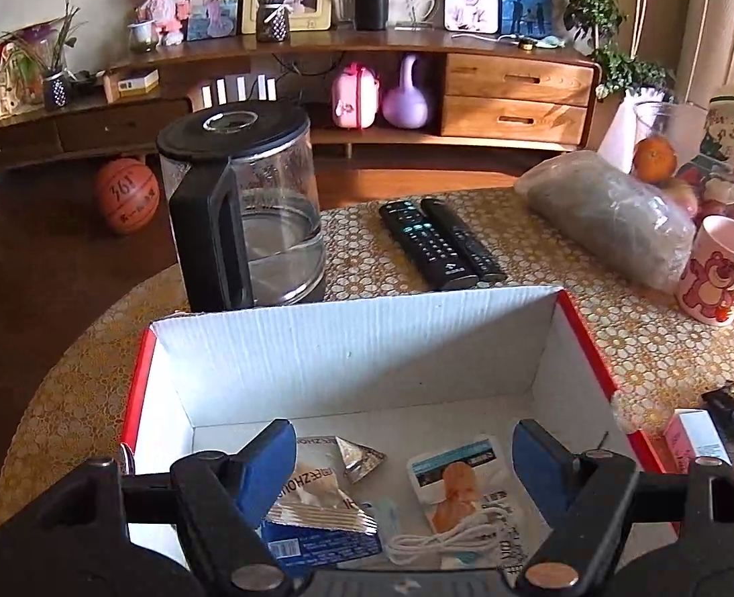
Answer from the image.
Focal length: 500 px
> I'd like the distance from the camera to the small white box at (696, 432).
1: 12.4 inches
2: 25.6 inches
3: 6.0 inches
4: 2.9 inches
1
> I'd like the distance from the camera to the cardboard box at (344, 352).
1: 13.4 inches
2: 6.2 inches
1
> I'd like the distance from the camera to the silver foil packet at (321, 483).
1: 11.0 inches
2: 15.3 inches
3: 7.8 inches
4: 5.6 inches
1
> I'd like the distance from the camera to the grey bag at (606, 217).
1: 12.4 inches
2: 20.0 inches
2
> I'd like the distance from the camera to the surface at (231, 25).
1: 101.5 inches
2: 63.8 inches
2
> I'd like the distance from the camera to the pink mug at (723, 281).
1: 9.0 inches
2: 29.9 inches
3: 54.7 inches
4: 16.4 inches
4
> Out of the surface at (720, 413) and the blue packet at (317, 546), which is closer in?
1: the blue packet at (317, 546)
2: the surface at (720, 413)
1
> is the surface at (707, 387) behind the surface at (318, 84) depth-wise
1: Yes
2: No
2
